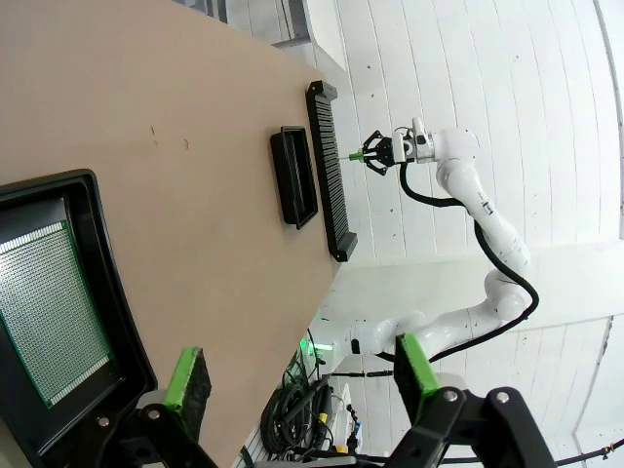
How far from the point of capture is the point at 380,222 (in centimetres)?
211.1

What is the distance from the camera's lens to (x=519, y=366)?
2095mm

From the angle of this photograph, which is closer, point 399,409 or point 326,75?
point 326,75

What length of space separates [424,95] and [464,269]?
105.2cm

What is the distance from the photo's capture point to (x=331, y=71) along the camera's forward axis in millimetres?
1944

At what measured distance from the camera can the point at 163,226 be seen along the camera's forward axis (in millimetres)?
335

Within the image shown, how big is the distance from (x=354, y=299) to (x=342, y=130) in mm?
1058

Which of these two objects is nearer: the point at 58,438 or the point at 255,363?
the point at 58,438

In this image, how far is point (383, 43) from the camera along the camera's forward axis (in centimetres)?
181.9

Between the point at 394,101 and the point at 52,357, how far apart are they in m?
2.033

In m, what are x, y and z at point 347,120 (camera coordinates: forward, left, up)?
(2.002, -0.210, 0.700)

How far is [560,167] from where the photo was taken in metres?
1.732

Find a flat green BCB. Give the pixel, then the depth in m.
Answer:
(44, 312), 0.195 m

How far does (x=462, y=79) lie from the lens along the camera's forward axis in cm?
176.2

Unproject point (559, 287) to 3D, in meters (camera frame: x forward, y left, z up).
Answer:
(1.812, -1.540, -0.300)

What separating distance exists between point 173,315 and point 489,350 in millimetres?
2354

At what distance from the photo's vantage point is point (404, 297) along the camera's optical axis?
2126 mm

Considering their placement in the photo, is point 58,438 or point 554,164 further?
point 554,164
